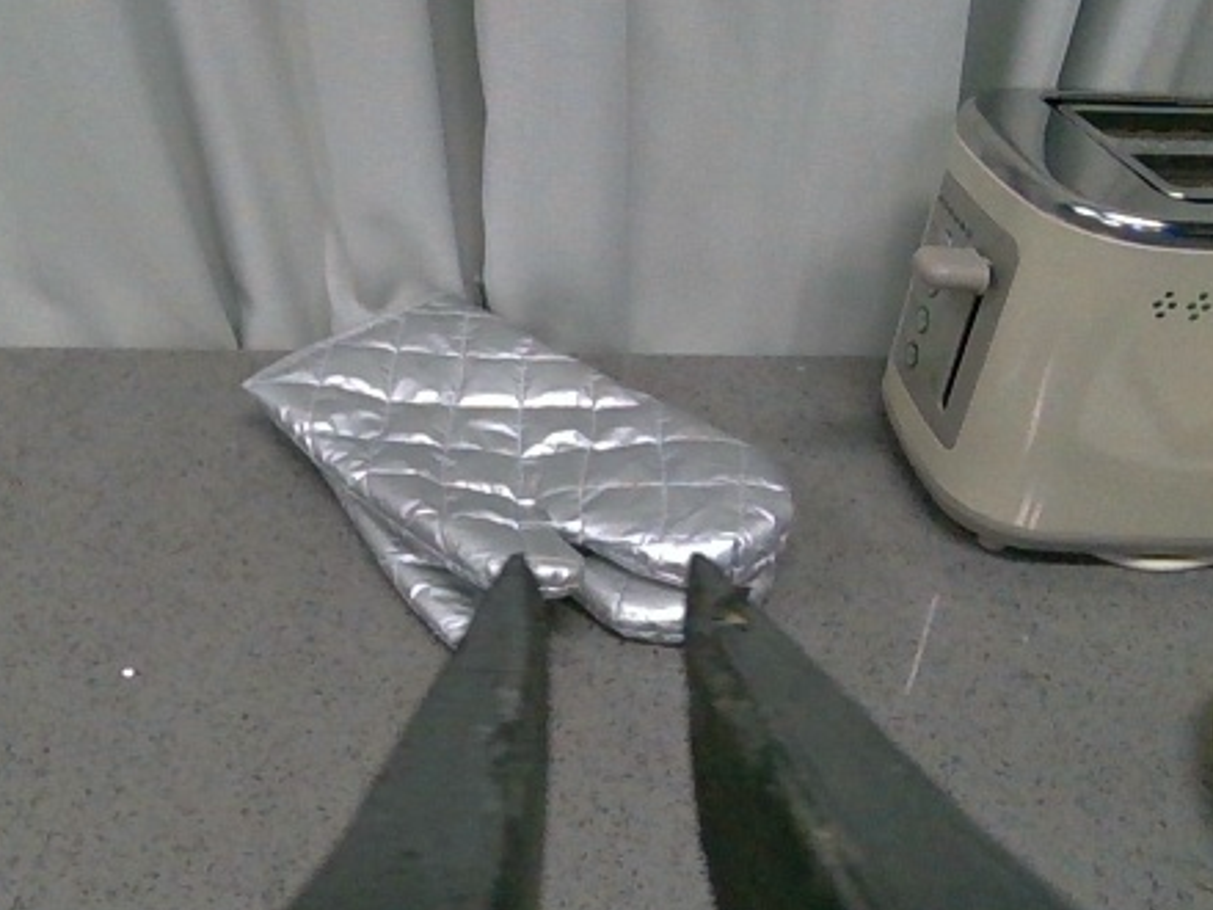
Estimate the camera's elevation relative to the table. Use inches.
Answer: 14.0 inches
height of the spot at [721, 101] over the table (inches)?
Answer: 6.4 inches
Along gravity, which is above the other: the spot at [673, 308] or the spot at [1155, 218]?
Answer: The spot at [1155, 218]
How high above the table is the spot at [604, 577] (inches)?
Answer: 0.8 inches
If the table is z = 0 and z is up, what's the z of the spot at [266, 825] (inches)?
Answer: 0.0 inches
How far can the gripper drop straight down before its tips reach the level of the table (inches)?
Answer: 11.3 inches
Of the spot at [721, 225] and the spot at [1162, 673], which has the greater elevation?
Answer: The spot at [721, 225]
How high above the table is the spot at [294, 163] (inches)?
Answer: 4.6 inches
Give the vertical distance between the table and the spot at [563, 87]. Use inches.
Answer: 7.0 inches
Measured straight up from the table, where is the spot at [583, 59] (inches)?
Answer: 7.5 inches
